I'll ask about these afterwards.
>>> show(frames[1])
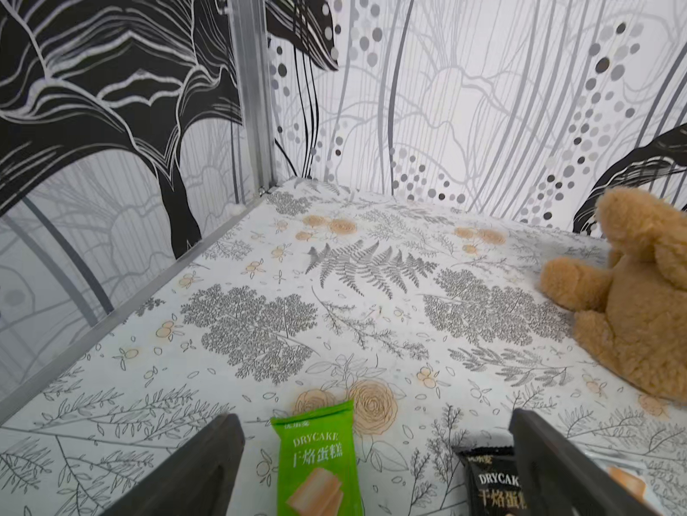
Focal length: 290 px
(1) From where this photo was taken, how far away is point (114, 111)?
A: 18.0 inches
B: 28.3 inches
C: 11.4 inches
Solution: C
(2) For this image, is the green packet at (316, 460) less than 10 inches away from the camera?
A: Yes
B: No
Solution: A
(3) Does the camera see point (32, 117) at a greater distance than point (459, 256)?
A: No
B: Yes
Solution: A
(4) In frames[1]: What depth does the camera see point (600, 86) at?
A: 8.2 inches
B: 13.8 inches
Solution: B
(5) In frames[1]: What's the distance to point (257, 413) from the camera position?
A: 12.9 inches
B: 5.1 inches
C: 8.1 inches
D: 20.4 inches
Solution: C
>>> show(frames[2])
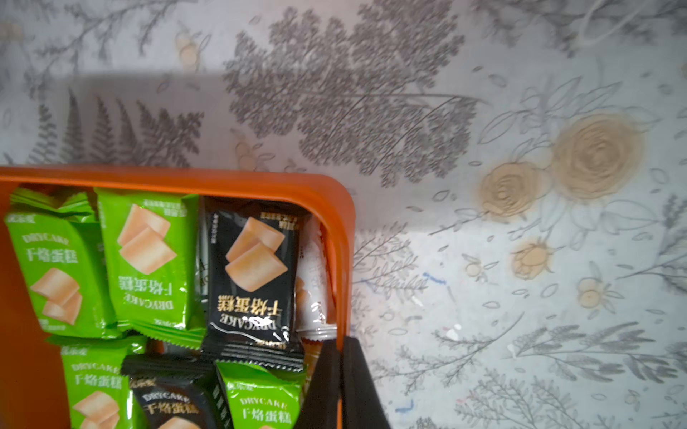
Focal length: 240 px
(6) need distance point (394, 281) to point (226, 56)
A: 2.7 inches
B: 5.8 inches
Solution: B
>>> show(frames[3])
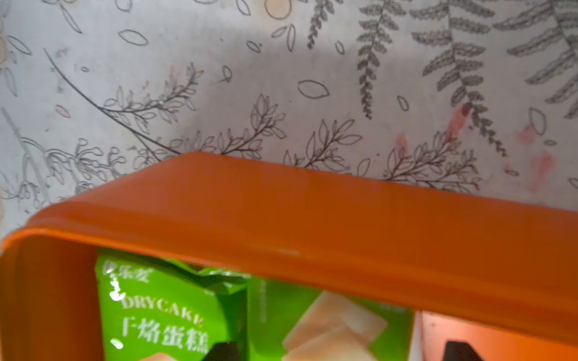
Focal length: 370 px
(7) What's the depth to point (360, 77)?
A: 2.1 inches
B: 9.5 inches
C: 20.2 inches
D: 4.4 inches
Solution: D
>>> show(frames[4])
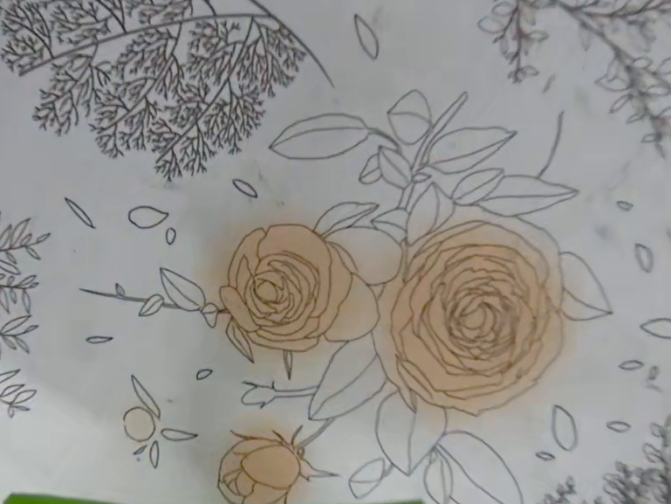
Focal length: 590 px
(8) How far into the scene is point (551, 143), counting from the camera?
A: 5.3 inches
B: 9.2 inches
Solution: A
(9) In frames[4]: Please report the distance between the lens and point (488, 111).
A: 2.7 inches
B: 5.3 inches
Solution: B
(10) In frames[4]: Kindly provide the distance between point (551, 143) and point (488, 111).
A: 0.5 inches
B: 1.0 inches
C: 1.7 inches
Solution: A
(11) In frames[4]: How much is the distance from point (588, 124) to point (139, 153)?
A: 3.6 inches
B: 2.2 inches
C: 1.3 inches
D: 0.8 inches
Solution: A
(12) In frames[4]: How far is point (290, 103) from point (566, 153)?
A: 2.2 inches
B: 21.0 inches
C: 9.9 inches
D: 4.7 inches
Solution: A
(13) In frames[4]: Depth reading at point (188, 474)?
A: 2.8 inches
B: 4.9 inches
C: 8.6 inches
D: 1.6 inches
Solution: B
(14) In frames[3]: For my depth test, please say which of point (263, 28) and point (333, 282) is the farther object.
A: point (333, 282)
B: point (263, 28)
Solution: B
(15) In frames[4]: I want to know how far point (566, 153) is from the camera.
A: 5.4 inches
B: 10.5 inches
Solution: A
